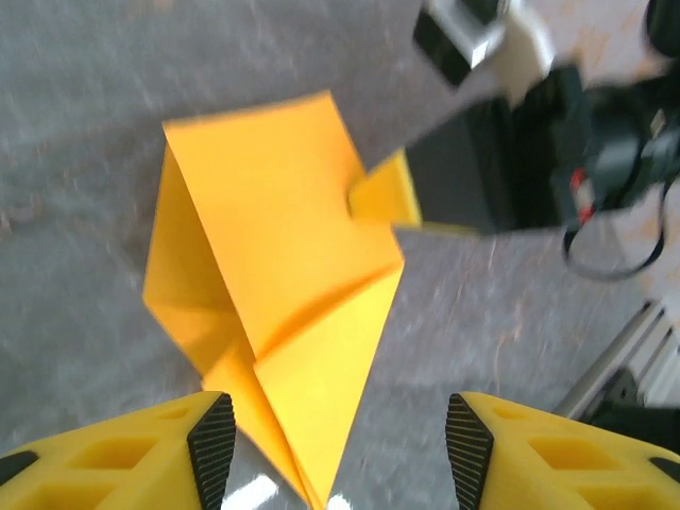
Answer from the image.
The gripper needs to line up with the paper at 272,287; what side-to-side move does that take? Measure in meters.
Close to 0.028 metres left.
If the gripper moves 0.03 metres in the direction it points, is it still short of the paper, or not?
yep
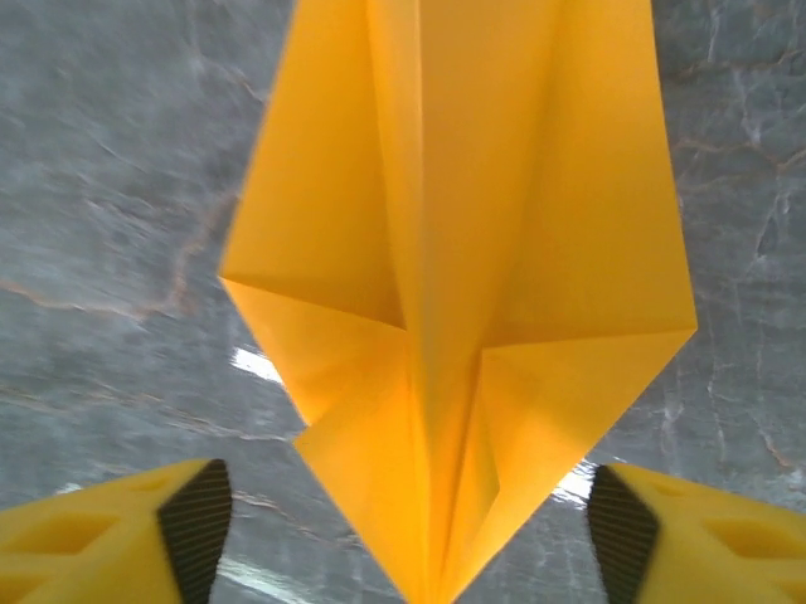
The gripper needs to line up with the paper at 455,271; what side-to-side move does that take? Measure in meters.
Close to 0.011 metres right.
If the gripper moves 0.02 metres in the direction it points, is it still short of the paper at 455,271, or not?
yep
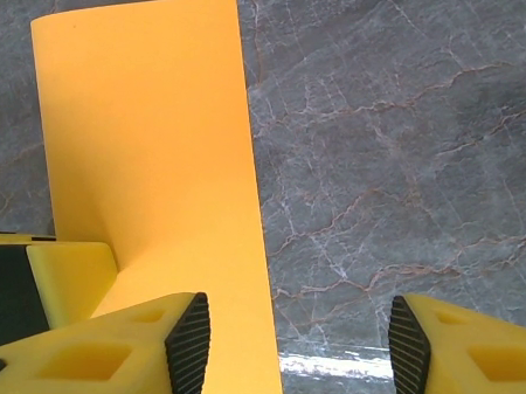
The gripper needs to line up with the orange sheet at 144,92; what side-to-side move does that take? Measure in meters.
Close to 0.063 metres left.
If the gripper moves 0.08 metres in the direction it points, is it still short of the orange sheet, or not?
yep
